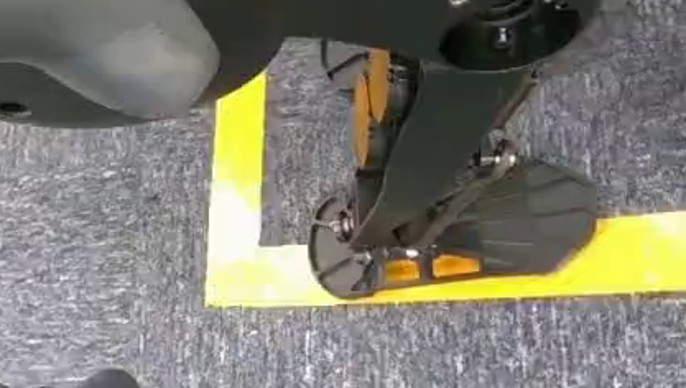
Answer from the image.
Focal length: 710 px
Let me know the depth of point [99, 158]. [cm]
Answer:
The camera is 78.0 centimeters from point [99, 158].
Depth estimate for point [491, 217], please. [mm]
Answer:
Roughly 576 millimeters from the viewpoint.
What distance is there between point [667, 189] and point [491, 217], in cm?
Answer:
roughly 12.1 centimeters
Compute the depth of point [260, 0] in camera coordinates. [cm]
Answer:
15.5 centimeters.
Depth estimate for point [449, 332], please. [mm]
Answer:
Roughly 584 millimeters from the viewpoint.
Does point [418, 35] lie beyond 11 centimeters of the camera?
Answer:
Yes
